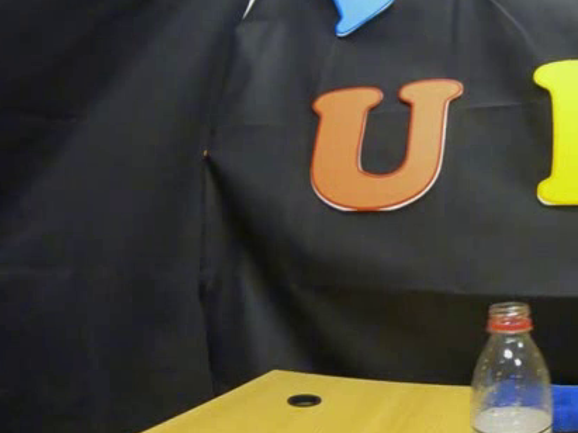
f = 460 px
the surface at 336,149 minus the surface at 542,266 depth: 10.0 inches.
the surface at 314,328 compared to the surface at 317,411, nearer: The surface at 317,411.
3D dist the surface at 144,132 to the surface at 542,266: 31.2 inches.
